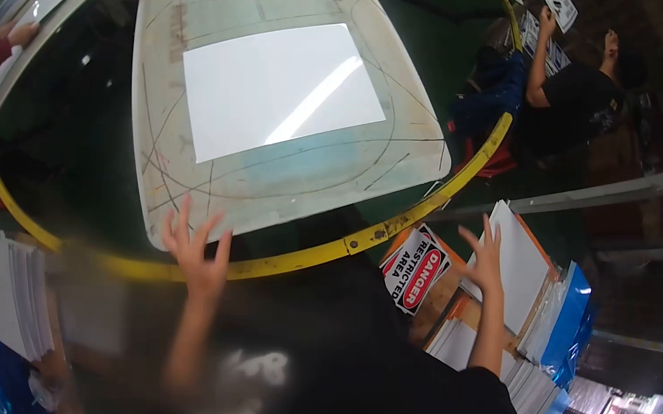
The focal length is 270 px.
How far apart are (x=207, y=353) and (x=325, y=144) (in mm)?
379

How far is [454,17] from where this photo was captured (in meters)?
1.19

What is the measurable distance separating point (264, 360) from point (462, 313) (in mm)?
561

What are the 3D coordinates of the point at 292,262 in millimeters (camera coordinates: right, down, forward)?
(-83, 119, 569)

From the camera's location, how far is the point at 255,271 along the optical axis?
557 millimetres

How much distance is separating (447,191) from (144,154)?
2.335 feet

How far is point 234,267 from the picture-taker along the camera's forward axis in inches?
21.78

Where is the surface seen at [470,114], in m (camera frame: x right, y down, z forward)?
(0.599, -0.387, 0.996)

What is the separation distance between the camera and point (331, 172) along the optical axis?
46.5 centimetres

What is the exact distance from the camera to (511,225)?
0.62 metres

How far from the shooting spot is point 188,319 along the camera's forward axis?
0.985ft

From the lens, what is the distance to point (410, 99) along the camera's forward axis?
511 mm

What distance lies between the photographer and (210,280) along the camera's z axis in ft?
1.00

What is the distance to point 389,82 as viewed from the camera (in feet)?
1.65

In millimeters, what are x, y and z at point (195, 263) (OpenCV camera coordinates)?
(-169, 72, 302)
